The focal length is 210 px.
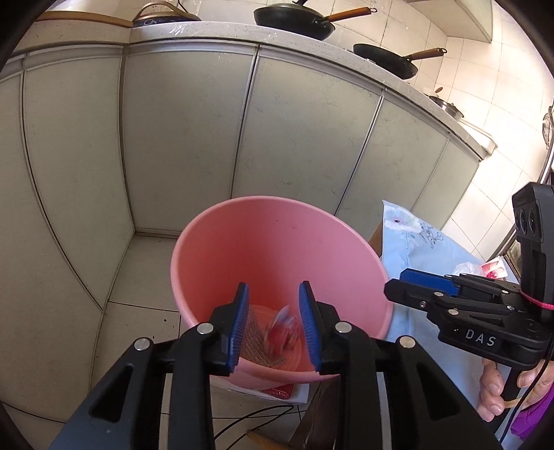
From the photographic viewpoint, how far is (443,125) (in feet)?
1.855

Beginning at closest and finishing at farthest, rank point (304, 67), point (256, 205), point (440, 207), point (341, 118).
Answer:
1. point (256, 205)
2. point (304, 67)
3. point (341, 118)
4. point (440, 207)

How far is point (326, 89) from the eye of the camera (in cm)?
49.0

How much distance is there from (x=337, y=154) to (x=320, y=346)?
668 millimetres

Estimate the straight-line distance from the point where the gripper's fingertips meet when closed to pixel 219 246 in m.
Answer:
0.145

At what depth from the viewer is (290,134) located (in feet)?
1.903

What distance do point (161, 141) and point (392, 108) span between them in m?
0.733

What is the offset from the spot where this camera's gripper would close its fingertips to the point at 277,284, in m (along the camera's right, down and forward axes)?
(0.004, 0.046, 0.213)

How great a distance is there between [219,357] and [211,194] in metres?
0.669

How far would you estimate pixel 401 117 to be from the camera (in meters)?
0.553

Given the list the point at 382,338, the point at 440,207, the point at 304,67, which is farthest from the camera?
the point at 440,207

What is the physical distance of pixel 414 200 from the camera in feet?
2.678

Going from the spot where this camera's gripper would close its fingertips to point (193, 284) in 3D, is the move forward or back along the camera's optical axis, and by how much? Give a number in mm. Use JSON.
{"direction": "forward", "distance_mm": 68}

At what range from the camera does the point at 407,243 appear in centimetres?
27.8

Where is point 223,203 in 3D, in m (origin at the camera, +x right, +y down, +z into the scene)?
(-0.061, -0.036, 0.242)

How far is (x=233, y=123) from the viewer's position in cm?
53.4

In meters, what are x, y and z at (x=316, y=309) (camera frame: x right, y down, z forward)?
(0.019, 0.034, 0.093)

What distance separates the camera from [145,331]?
50.6 cm

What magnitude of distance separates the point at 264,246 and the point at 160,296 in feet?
1.644

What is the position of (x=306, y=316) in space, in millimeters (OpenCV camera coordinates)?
(15, 39, 96)

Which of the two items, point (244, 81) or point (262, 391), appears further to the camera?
point (244, 81)

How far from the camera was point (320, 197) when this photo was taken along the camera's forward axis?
0.753 metres

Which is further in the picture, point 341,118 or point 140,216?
point 140,216

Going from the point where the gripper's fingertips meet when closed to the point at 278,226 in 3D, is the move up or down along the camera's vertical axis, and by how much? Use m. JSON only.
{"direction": "up", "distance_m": 0.046}

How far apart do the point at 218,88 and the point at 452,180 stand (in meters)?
1.068

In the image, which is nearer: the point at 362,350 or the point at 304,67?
the point at 362,350

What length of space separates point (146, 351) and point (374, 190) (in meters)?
0.848
